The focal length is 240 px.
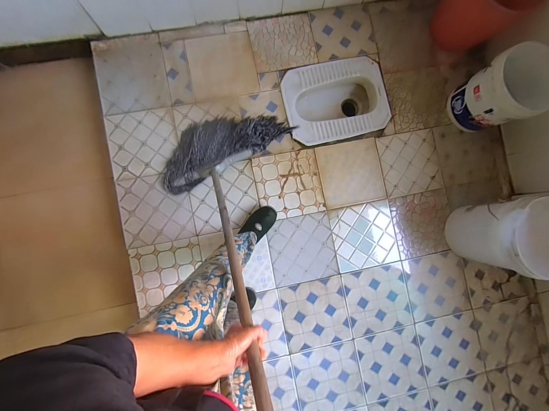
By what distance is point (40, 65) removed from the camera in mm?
1149

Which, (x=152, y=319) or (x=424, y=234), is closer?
(x=152, y=319)

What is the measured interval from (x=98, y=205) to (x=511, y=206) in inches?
70.37

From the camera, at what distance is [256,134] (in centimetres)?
104.3

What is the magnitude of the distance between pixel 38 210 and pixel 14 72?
661 mm

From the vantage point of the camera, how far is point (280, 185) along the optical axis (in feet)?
3.58

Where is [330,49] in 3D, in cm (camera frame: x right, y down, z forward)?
(26.1, -73.3, 111.7)

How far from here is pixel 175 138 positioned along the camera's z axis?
1068mm

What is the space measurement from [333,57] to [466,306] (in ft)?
4.33

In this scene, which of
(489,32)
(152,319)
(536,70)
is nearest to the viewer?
(152,319)

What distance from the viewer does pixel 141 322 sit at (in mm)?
418

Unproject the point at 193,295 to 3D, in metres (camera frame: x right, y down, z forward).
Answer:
(-0.175, 0.193, 0.510)

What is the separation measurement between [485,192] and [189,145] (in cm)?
137.8

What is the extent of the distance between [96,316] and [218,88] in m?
1.31

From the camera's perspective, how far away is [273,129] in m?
1.07

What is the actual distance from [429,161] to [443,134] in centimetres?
14.8

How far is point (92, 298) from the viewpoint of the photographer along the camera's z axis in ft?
4.00

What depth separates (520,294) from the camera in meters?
1.08

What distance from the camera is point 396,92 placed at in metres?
1.13

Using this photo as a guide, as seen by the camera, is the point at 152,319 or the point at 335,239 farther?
the point at 335,239

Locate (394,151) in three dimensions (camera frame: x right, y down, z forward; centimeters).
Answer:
(56.3, -25.6, 111.5)

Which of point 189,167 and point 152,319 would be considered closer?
point 152,319

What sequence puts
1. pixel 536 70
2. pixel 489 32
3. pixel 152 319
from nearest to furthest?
pixel 152 319, pixel 536 70, pixel 489 32
